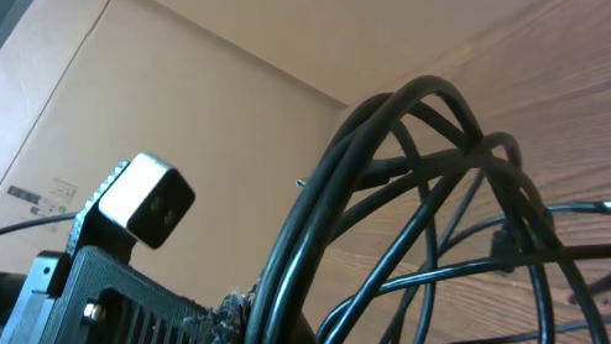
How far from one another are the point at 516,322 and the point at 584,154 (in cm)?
17.6

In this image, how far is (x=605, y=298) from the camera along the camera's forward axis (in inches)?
13.52

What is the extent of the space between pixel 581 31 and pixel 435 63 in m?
0.28

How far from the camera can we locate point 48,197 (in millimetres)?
866

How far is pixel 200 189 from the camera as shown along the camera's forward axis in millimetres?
984

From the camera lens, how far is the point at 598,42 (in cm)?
45.1

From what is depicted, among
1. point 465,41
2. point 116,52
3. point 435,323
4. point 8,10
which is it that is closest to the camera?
point 435,323

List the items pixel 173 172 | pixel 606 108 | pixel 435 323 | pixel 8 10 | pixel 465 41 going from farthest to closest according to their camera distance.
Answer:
pixel 8 10, pixel 465 41, pixel 435 323, pixel 606 108, pixel 173 172

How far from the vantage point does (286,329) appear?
7.3cm

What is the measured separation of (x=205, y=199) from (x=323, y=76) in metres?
0.41

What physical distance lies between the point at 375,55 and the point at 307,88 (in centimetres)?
32.5

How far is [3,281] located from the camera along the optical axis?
0.19m

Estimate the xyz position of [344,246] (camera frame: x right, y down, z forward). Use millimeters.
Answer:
(73, 143, 778)

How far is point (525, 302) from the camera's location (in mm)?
402

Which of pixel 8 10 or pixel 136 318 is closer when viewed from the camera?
pixel 136 318

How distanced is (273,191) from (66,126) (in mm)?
526

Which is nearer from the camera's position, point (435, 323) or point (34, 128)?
point (435, 323)

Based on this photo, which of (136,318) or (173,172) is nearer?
(136,318)

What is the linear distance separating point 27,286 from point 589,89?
0.51 m

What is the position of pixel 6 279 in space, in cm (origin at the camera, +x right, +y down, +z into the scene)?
(-15.2, 5.5, 19.2)

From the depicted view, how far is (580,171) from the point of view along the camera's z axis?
16.02 inches

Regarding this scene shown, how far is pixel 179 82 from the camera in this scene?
991mm

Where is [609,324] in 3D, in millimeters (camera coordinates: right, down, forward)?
(237, 120, 333)
